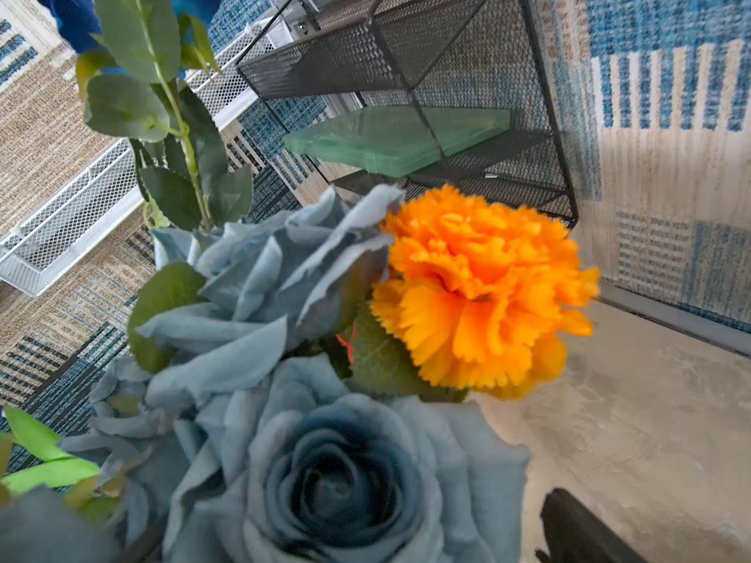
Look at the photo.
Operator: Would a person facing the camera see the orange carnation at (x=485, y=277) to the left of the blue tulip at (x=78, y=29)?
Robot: Yes
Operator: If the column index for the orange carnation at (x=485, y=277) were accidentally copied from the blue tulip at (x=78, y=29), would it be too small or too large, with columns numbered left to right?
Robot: Too small
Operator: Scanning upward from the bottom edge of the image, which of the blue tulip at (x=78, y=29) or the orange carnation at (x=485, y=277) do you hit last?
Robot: The blue tulip
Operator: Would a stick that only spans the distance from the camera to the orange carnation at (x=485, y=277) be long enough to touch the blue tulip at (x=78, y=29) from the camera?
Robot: No
